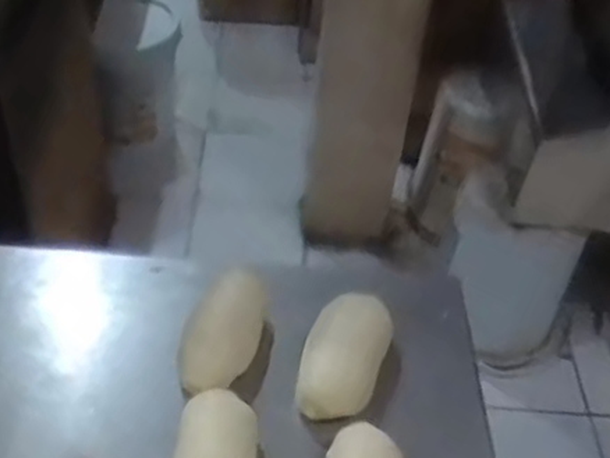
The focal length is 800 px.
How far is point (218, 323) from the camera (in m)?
0.736
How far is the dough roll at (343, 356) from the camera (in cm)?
73.7
